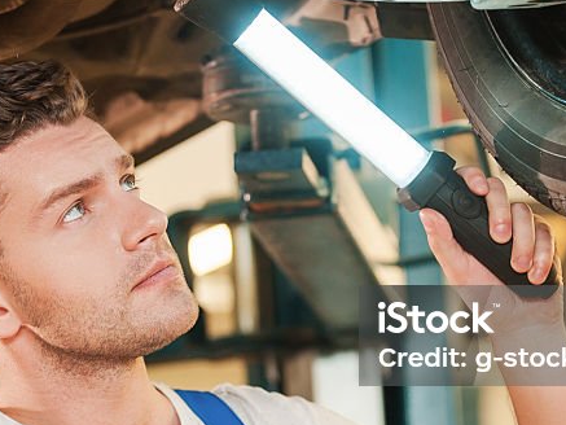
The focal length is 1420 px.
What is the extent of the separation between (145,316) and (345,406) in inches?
49.5

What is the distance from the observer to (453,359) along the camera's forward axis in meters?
2.34

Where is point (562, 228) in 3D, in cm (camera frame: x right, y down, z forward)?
(94, 5, 478)

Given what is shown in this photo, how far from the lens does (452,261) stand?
4.85 ft

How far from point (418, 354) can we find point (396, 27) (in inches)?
26.4

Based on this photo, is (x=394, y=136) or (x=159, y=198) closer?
(x=394, y=136)

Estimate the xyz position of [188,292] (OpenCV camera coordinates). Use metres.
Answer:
(-0.10, 0.08, 1.51)

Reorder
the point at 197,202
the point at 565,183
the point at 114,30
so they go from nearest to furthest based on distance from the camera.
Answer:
the point at 565,183 < the point at 114,30 < the point at 197,202

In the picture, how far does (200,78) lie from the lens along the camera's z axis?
244 cm

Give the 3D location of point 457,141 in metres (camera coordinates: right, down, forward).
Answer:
(0.29, -0.12, 2.33)

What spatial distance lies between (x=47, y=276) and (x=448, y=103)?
1381mm

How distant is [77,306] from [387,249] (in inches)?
42.9

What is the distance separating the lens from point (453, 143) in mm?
2335

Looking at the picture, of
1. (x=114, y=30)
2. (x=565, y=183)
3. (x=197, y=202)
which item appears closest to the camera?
(x=565, y=183)

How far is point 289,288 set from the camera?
3160 mm

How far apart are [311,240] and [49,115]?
95 cm

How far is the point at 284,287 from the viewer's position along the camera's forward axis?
317cm

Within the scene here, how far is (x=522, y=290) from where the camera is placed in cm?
149

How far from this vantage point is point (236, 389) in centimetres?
172

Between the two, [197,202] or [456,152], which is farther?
[197,202]

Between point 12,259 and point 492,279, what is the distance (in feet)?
1.67

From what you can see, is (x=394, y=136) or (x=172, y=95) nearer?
(x=394, y=136)

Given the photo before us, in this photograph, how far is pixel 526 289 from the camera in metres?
1.49
